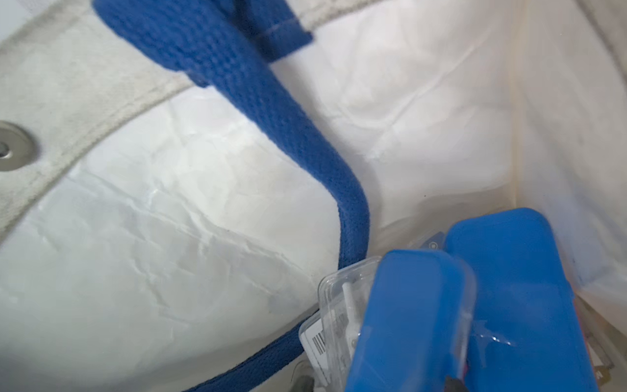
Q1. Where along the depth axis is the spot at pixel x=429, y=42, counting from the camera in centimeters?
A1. 8.2

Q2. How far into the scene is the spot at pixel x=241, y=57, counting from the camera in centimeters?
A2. 8.5

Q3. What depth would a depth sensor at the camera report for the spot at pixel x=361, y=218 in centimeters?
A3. 15.8

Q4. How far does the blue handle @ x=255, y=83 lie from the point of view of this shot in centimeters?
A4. 9.1

